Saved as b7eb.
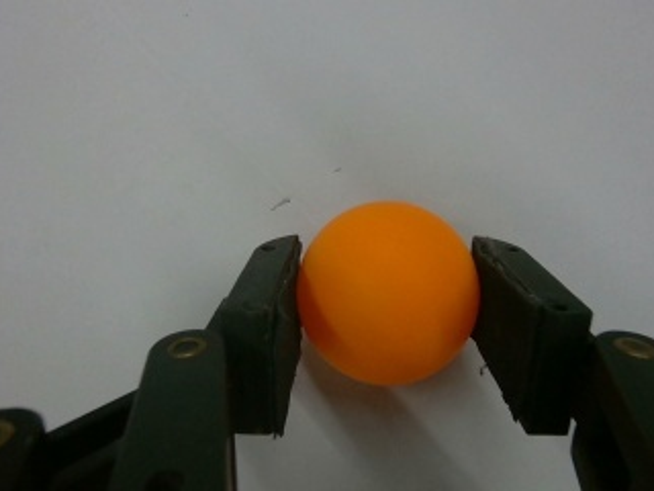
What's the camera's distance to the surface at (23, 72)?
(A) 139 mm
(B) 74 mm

A

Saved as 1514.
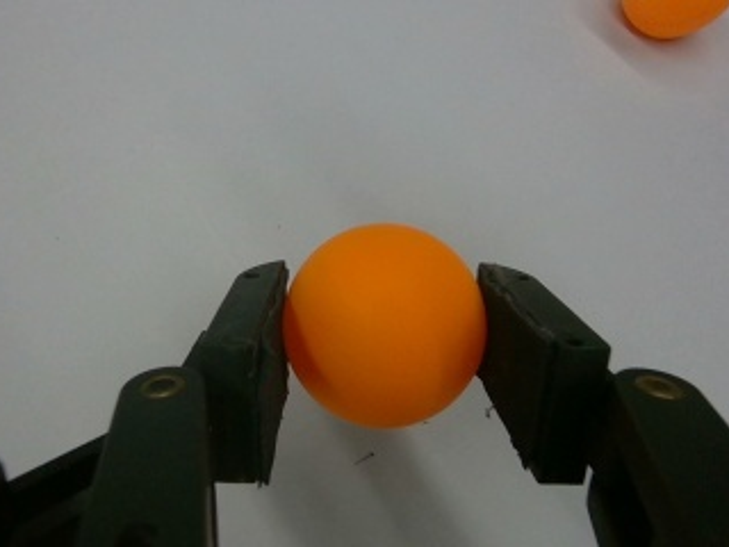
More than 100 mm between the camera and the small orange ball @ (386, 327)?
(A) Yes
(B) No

B

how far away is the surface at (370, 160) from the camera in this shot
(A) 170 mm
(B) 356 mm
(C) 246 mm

A

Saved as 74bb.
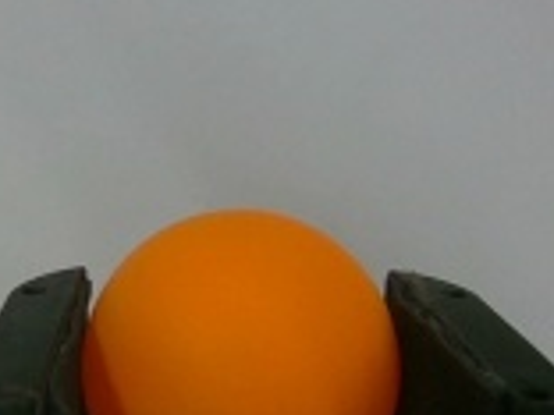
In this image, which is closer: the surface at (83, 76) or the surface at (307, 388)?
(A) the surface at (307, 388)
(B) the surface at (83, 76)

A

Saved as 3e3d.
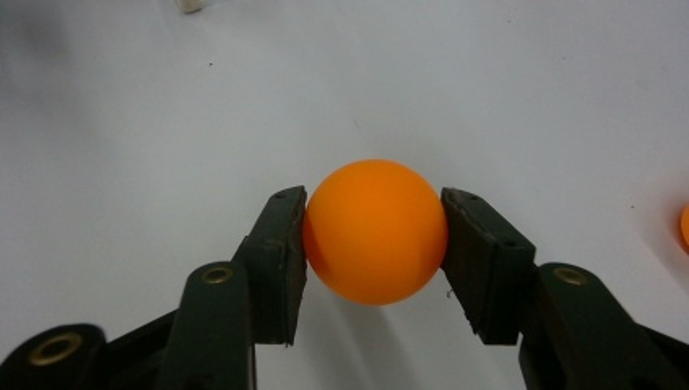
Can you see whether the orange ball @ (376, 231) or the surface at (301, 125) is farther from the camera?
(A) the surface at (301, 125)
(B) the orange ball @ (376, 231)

A

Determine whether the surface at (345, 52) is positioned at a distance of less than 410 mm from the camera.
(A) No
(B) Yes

B

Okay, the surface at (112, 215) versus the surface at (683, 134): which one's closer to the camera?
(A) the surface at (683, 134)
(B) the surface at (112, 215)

B

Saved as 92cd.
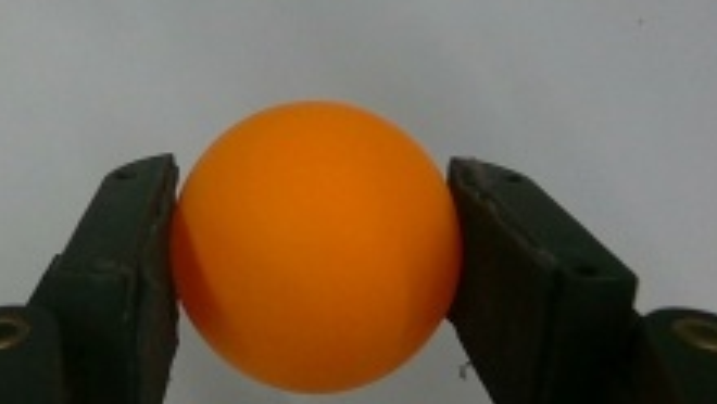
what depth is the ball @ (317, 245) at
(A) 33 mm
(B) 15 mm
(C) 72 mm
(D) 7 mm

C

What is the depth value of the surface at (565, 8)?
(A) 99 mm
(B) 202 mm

B

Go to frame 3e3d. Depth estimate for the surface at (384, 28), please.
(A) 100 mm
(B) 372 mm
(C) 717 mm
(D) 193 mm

D

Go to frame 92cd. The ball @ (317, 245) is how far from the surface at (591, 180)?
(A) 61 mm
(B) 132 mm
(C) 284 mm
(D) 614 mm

B

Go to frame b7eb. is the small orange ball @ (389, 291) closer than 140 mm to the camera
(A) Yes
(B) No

A

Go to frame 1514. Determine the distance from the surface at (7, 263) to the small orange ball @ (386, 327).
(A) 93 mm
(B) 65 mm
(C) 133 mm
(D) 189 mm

C

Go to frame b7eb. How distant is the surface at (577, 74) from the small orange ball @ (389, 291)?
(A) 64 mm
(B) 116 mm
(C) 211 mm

B

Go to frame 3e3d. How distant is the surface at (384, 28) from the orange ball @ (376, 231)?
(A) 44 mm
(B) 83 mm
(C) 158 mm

C

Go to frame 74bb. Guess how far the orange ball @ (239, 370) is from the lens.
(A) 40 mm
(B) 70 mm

B

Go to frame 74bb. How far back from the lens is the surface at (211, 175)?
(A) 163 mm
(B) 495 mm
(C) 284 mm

A

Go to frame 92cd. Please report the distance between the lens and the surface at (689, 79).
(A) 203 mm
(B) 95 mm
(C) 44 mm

A

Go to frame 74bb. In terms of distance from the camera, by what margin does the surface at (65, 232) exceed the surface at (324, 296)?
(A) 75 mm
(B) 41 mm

A

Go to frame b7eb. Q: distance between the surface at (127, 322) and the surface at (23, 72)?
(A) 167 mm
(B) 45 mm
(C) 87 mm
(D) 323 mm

C

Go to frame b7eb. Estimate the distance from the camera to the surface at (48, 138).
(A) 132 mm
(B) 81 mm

A

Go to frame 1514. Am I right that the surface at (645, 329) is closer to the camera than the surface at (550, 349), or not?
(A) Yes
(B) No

B

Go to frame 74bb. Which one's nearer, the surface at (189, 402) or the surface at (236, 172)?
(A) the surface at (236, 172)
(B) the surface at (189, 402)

B

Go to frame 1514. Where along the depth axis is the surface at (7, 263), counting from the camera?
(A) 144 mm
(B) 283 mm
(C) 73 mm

A

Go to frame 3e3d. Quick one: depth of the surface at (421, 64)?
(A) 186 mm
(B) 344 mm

A

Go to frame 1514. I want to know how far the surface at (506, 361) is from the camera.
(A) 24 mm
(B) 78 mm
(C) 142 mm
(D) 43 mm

B

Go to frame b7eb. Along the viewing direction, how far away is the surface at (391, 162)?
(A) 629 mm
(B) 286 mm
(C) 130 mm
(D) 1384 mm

C

